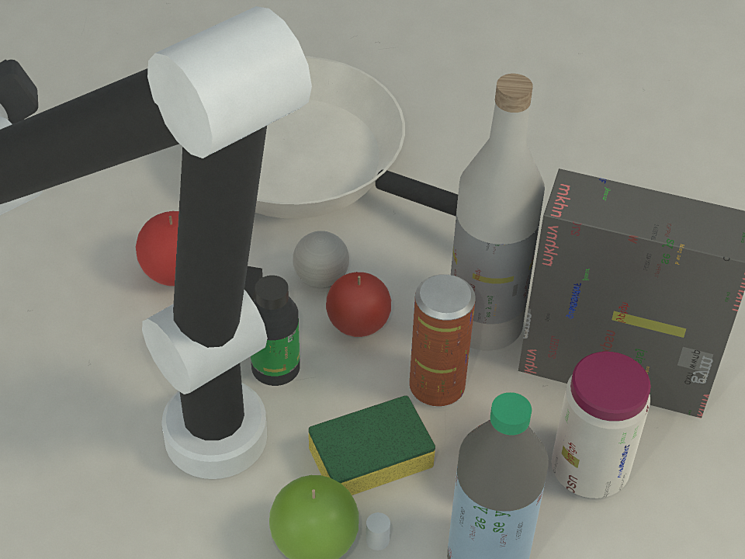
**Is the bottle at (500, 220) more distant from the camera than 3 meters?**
No.

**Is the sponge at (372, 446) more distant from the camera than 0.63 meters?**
Yes.

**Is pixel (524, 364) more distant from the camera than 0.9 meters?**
Yes.

